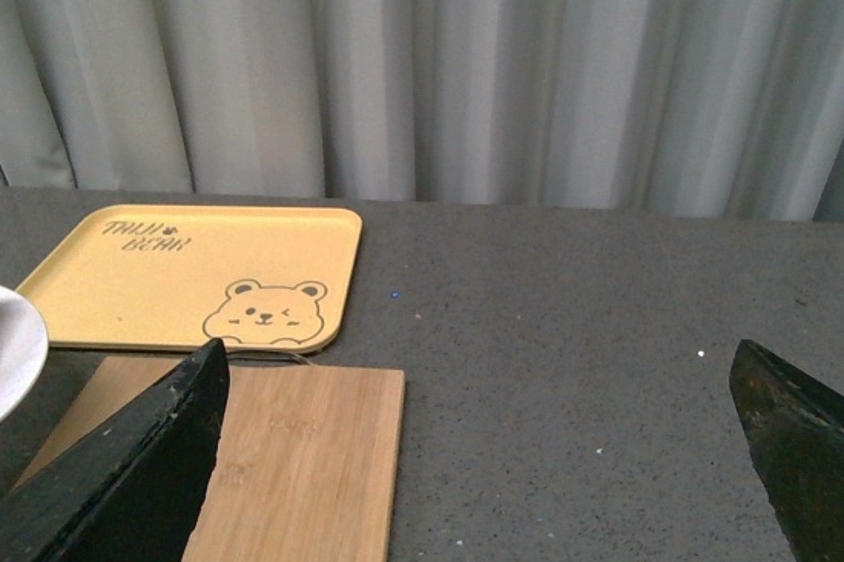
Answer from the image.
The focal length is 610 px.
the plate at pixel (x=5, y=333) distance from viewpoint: 0.374 metres
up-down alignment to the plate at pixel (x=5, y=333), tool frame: down: 0.179 metres
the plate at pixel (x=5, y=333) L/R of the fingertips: left
